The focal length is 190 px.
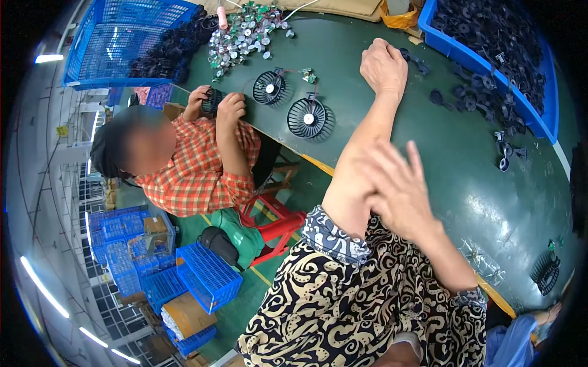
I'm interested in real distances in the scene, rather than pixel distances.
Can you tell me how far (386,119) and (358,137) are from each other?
0.056 meters

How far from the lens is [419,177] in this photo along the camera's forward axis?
237mm

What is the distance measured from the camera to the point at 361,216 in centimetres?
24.0

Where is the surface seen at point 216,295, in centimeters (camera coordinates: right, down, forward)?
(-73.5, 96.1, 142.9)

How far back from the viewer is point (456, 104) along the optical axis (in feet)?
0.745

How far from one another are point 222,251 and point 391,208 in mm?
861

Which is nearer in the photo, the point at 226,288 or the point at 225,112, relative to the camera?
the point at 225,112

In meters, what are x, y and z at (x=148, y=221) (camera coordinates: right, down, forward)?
(-2.073, 0.436, 2.013)

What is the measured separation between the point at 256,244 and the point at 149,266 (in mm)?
2438

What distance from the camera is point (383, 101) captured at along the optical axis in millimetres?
262

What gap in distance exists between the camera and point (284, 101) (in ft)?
1.396

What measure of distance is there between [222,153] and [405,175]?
475 mm

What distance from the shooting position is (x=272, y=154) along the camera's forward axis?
896 millimetres

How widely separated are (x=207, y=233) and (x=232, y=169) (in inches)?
22.12

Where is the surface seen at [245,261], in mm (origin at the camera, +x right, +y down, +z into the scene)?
(-259, 353, 877)

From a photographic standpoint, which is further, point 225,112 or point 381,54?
point 225,112

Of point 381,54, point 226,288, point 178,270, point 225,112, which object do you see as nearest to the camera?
point 381,54

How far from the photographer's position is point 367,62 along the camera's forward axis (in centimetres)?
27.0

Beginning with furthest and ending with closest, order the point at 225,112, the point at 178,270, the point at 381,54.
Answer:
the point at 178,270 → the point at 225,112 → the point at 381,54

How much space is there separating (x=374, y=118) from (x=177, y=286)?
2.990 m

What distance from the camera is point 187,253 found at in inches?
63.08

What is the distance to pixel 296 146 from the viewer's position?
430 millimetres
